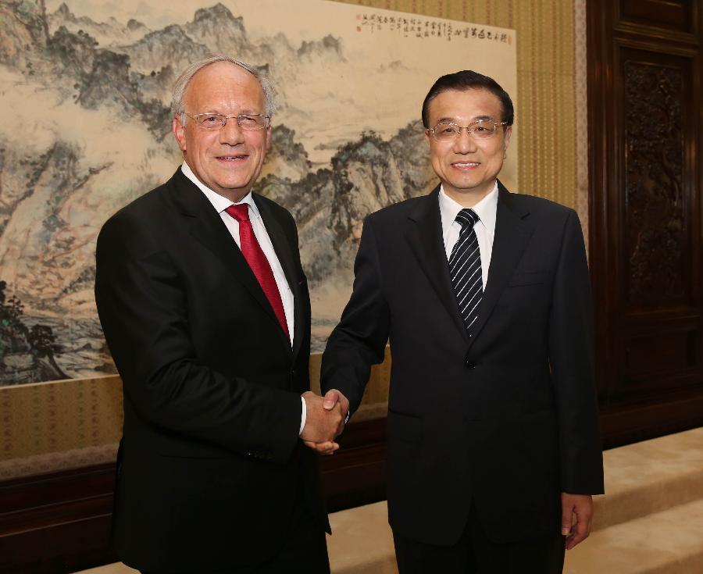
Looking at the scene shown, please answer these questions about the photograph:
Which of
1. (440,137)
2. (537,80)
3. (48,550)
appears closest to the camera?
(440,137)

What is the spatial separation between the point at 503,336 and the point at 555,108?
335 centimetres

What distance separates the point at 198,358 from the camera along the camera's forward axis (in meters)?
1.58

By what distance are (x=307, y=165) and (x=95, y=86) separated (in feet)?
3.56

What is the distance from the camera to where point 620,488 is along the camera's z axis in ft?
12.3

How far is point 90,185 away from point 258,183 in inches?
31.9

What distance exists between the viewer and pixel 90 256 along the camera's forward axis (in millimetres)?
3170

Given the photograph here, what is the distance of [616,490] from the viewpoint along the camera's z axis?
372 centimetres

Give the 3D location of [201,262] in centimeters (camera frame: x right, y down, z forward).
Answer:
(-32, -5, 159)

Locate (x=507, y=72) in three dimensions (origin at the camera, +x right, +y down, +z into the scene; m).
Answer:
(0.94, -1.29, 4.43)

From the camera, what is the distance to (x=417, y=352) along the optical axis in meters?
1.77

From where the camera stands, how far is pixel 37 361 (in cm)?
308

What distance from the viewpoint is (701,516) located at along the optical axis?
381 centimetres

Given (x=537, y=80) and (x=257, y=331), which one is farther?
(x=537, y=80)

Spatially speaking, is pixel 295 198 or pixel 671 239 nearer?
pixel 295 198

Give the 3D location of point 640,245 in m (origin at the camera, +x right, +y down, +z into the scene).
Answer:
(1.99, -0.29, 5.07)

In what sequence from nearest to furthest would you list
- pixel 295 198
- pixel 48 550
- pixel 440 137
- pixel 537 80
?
pixel 440 137 → pixel 48 550 → pixel 295 198 → pixel 537 80

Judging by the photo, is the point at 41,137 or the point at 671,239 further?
the point at 671,239

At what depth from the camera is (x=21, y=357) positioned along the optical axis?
3039 mm

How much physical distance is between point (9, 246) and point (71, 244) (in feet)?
0.79

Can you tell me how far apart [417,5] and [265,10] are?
0.96 m

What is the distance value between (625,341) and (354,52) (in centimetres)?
271

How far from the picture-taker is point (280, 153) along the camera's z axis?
12.0 ft
